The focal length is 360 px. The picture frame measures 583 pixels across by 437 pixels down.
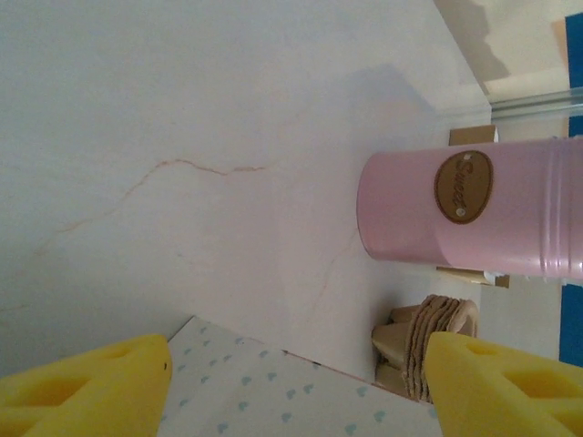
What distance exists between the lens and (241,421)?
0.111 meters

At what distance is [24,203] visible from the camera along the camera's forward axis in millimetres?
126

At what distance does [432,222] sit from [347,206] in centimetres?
6.7

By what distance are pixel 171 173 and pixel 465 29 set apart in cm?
54.2

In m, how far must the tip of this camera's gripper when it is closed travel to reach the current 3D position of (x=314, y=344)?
0.183

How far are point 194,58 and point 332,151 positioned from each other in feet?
0.428

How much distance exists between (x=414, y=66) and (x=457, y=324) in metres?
0.281

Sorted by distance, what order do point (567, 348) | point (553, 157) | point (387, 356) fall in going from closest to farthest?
point (553, 157)
point (387, 356)
point (567, 348)

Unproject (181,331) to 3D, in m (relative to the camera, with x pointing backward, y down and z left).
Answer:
(-0.172, 0.055, 0.053)

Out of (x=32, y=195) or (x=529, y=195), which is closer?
(x=32, y=195)

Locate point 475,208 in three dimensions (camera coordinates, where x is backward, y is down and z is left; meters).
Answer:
(-0.250, -0.007, -0.129)

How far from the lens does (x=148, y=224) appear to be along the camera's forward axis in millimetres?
163

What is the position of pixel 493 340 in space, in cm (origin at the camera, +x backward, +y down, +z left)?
(-72.8, 25.0, -41.3)

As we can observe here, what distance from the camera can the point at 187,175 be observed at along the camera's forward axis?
178 mm

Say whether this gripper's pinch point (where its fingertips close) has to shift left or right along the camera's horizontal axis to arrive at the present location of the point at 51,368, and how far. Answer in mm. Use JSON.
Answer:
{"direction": "left", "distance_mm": 51}

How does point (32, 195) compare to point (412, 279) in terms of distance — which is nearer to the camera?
point (32, 195)

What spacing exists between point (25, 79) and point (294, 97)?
154mm

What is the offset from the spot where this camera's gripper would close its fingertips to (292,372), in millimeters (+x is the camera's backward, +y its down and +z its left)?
(-29, 18, 1)

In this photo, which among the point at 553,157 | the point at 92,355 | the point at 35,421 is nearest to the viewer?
the point at 35,421

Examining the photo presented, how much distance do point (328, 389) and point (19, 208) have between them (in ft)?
0.401

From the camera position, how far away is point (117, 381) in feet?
0.225

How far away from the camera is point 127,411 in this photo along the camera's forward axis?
7.2 centimetres

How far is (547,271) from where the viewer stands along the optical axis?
242 mm

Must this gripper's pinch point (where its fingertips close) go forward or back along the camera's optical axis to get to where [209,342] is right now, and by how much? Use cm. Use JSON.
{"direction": "forward", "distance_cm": 6.2}

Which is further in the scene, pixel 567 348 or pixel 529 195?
pixel 567 348

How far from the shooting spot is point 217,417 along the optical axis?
4.57 inches

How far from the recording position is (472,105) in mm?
608
